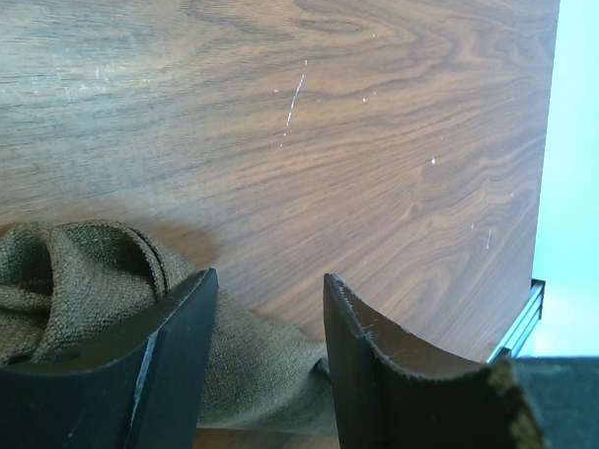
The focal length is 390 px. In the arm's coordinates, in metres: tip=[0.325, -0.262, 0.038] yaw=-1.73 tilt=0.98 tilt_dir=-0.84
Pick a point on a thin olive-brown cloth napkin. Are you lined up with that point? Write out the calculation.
Thin olive-brown cloth napkin: pixel (49, 287)
Going straight down, the gripper lands at: (225, 266)
Error right in the picture ≈ -0.068 m
Error up in the picture ≈ 0.007 m, ignoring height (the point only appears below the landing spot because of the viewpoint)
Picture right, in the arm's axes = (cos(yaw), sin(yaw)) = (cos(-1.73), sin(-1.73)) = (-0.159, -0.987)
Picture up, in the arm's axes = (-sin(yaw), cos(yaw)) = (0.987, -0.159)
Move = error right × picture right + error up × picture up = -0.068 × (-0.159, -0.987) + 0.007 × (0.987, -0.159) = (0.018, 0.066) m
Target = tip + move = (0.325, -0.262) + (0.018, 0.066) = (0.343, -0.196) m
Length of the move = √(0.018² + 0.066²) = 0.068 m
Lined up (within 0.02 m)? 0.068 ≥ 0.02, so no
